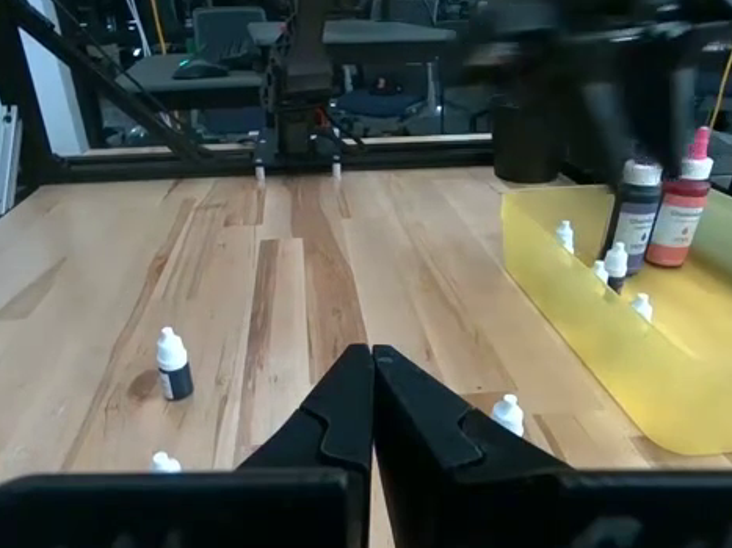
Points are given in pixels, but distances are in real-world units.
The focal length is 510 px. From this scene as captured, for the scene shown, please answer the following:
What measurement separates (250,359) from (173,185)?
1.361 feet

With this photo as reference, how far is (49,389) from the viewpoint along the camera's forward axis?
0.319 metres

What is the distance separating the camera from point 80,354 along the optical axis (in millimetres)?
352

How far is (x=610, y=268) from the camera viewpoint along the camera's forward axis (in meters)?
0.425

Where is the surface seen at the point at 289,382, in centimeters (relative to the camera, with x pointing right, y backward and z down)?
(-5.1, -33.3, 7.2)

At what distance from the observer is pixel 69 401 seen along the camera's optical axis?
310 millimetres

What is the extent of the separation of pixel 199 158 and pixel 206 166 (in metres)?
0.014

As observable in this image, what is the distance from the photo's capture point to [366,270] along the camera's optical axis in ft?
1.542

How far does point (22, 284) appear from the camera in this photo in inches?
17.32

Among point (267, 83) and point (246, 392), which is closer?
point (246, 392)

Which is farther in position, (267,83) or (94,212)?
(267,83)

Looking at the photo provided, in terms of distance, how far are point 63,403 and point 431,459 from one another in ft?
1.058

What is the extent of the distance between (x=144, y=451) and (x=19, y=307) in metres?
0.223

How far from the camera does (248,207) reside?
606 millimetres

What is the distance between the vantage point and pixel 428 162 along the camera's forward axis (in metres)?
0.745

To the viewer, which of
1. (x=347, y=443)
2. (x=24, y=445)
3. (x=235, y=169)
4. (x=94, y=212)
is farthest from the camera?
(x=235, y=169)

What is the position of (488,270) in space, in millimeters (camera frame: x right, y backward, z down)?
(109, -473, -3)

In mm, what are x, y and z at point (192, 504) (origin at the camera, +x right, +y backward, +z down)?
(-12, -34, 16)

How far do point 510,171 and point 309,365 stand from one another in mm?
472

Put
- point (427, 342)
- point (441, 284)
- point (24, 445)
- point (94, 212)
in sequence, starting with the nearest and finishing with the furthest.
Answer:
point (24, 445) < point (427, 342) < point (441, 284) < point (94, 212)

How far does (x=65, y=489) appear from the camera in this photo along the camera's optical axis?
1.30 inches

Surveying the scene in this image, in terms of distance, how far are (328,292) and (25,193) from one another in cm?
50.1

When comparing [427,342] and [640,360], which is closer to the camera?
[640,360]
